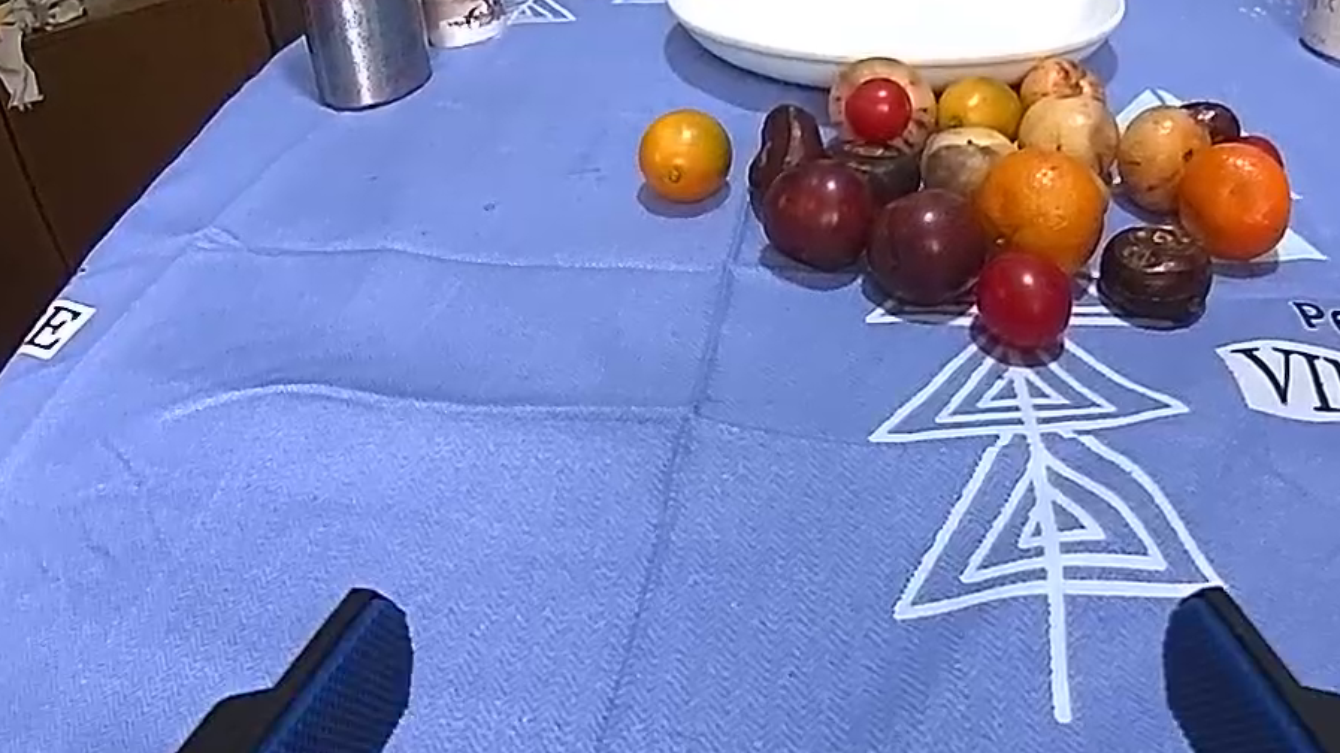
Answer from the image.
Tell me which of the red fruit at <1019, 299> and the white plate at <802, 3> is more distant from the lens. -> I'd go with the white plate.
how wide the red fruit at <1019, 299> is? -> Approximately 33 millimetres.
